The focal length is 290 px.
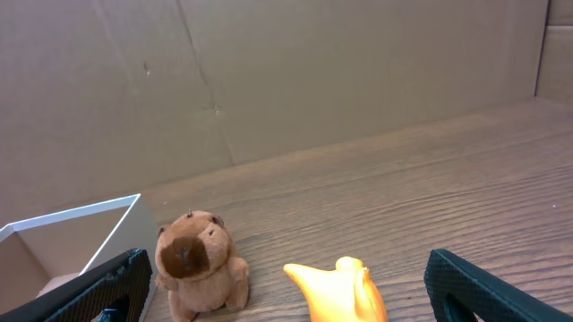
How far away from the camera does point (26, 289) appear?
0.381 meters

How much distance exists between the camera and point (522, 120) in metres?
0.535

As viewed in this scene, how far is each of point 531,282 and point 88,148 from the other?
0.738 metres

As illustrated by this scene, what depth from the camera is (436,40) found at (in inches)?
21.94

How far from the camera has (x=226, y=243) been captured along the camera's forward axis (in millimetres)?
289

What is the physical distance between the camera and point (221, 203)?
19.99 inches

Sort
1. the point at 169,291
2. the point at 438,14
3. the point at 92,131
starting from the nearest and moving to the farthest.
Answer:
the point at 169,291, the point at 438,14, the point at 92,131

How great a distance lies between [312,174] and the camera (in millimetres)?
529

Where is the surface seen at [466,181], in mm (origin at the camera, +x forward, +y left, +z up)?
(411, -260, -30)

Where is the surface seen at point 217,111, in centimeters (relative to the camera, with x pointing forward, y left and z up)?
(59.1, 13.6, 9.9)

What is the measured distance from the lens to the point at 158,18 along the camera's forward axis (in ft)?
1.687

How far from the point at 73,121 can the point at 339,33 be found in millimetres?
554

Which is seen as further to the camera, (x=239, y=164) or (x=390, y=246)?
(x=239, y=164)

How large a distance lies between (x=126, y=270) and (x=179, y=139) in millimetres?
561

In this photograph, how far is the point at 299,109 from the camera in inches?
23.55

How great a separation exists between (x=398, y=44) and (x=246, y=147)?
0.366 m

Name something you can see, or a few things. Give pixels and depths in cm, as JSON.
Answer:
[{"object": "brown plush animal", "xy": [194, 262], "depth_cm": 26.3}, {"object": "yellow duck toy", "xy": [345, 291], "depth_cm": 22.5}]
